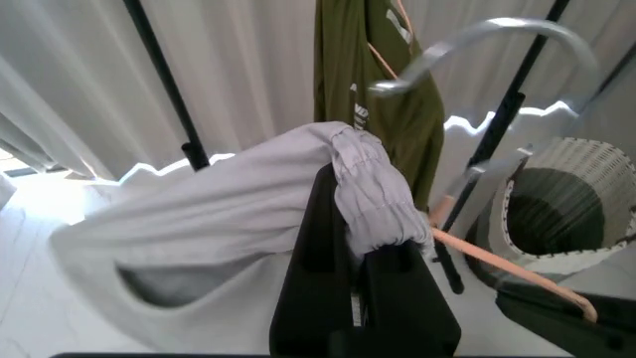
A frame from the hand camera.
* **camera depth of the spot at column 216, row 22 (meters):** 1.1
* **camera-to-spot at column 138, row 115 distance (meters):** 1.3
* **distance camera to the spot at column 191, row 73 (meters):** 1.3
